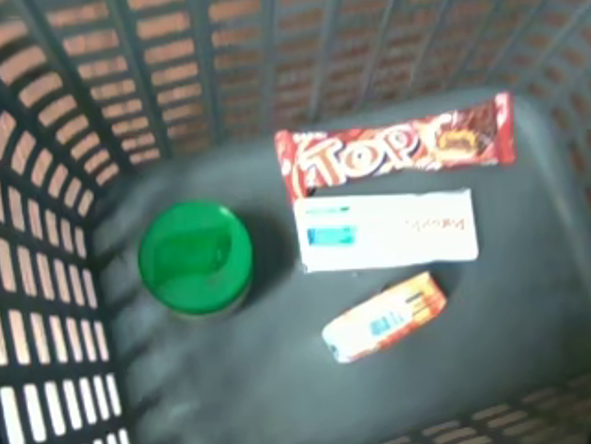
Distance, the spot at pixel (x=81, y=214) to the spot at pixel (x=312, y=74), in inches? 7.1
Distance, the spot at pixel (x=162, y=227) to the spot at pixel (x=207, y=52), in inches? 4.0
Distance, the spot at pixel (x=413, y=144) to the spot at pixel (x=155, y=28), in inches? 8.6
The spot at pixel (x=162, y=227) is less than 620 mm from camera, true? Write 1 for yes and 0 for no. 1
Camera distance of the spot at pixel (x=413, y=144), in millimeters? 441
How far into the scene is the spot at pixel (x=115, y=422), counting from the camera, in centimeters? 36.7
